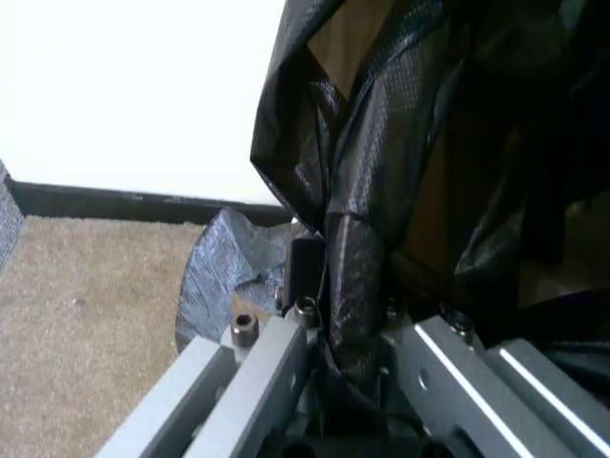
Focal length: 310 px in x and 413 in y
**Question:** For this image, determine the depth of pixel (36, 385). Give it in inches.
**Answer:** 16.5 inches.

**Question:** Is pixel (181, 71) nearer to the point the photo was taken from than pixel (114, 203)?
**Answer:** Yes.

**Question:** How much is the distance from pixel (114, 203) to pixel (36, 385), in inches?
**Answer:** 9.1 inches.

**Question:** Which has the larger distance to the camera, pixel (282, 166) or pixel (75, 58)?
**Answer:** Pixel (75, 58).

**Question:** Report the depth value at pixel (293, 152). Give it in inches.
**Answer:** 4.3 inches.

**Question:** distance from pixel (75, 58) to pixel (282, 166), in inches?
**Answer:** 16.4 inches.

